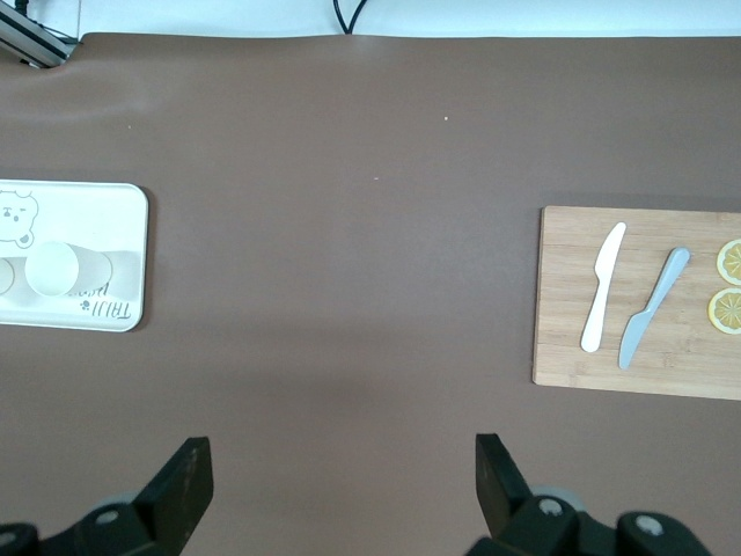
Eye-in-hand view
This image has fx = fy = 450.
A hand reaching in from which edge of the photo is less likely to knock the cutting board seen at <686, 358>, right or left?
left

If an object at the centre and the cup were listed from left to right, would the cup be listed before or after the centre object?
before

